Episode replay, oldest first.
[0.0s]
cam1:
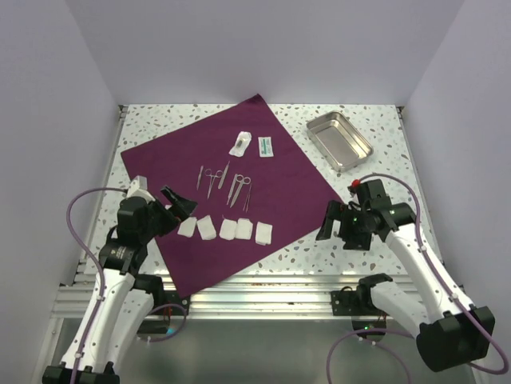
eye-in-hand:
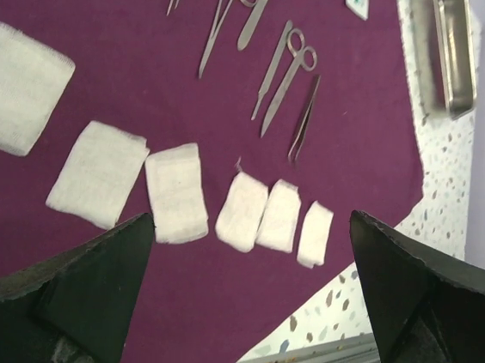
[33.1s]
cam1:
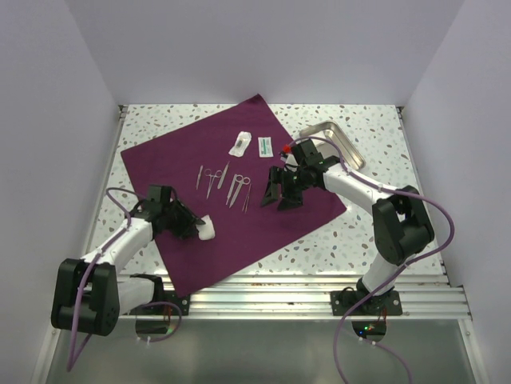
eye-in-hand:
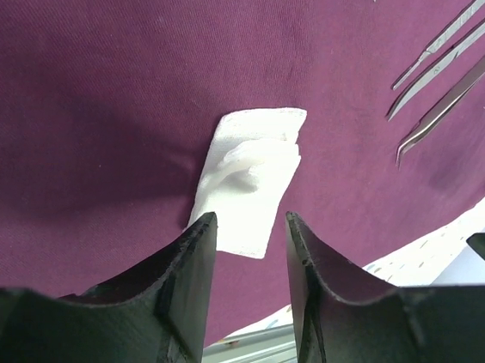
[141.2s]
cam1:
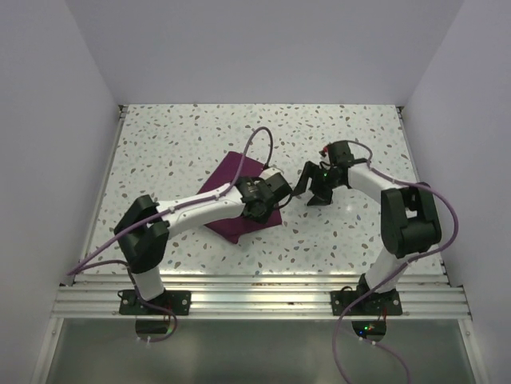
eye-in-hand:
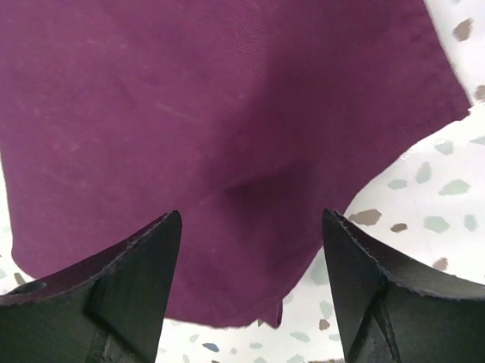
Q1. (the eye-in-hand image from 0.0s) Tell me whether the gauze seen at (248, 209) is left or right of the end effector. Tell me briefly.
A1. Left!

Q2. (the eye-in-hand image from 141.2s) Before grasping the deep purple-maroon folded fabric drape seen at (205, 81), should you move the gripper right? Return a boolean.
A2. false

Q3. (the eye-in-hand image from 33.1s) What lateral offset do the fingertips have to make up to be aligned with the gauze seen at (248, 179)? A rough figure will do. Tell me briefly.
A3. 3 mm to the left, approximately.

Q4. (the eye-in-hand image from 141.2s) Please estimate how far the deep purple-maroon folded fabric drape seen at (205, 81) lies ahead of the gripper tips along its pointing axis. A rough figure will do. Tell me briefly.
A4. About 69 mm, forward only.

